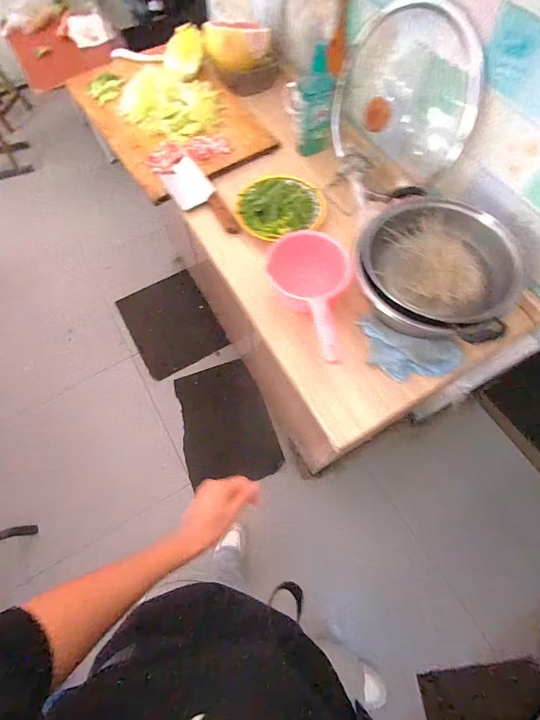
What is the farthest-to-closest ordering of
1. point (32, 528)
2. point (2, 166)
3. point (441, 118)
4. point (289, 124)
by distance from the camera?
point (2, 166), point (32, 528), point (289, 124), point (441, 118)

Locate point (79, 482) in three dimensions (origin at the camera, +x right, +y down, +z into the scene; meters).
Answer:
(-0.875, 0.566, 1.586)

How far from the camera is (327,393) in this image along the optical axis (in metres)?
0.628

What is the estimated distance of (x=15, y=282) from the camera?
1.742 meters

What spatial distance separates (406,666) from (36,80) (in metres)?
2.647

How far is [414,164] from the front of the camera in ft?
2.341

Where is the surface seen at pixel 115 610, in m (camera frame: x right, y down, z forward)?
(-0.150, 0.244, 0.336)

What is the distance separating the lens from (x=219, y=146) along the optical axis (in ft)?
2.700

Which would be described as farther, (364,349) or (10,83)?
(10,83)

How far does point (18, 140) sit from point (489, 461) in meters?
2.859

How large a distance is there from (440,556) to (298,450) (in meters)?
0.628

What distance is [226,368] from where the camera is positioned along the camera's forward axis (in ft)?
4.604

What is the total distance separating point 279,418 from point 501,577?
36.39 inches

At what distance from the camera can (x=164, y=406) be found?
1.399 metres

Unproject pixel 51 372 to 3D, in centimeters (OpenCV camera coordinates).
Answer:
(-113.2, 6.3, 178.5)

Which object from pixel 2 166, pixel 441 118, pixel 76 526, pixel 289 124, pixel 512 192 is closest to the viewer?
pixel 512 192

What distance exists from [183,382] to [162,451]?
1.656 feet

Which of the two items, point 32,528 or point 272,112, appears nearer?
point 272,112

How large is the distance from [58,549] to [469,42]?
204.2 centimetres

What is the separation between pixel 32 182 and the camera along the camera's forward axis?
1.812 metres

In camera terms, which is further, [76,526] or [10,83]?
[10,83]

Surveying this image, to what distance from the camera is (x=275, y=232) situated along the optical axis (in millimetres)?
729

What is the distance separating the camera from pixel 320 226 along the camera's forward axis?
750 millimetres
